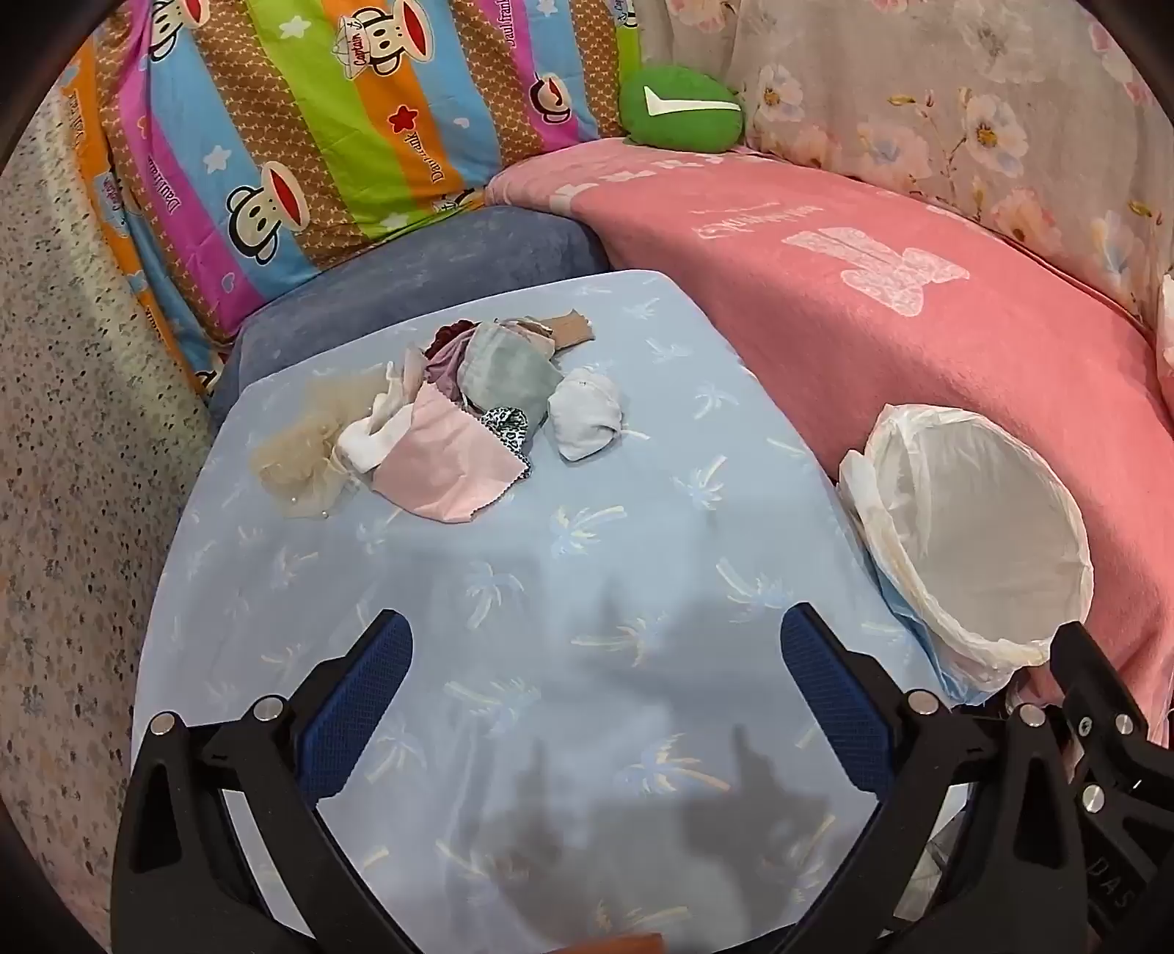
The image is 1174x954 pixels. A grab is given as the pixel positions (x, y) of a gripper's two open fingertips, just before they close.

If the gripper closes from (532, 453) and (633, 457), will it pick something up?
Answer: No

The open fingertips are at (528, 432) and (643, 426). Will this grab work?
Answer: Yes

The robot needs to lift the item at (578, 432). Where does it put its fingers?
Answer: [[539, 429], [633, 412]]

